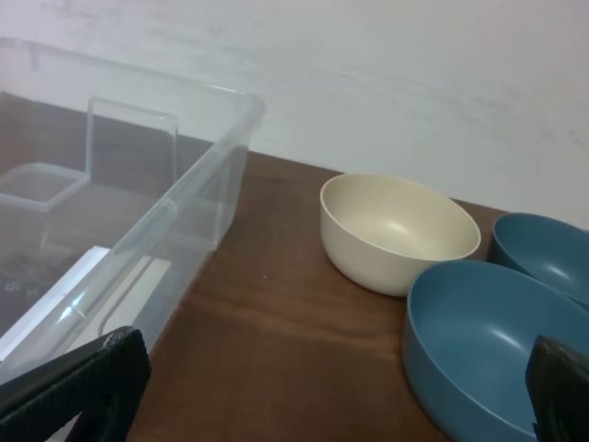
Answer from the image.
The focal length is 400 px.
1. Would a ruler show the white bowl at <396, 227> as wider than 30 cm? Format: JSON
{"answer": false}
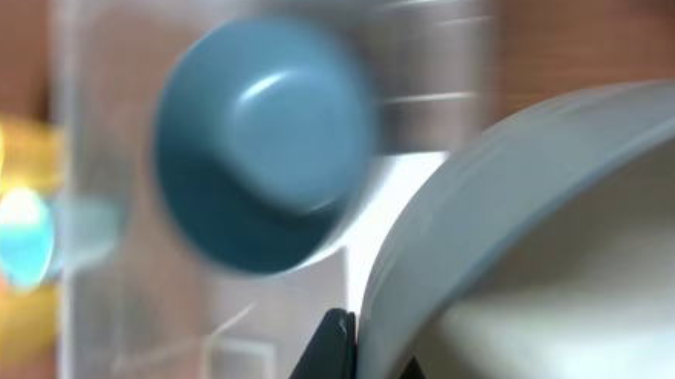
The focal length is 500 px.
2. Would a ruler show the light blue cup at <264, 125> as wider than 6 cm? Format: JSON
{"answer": true}
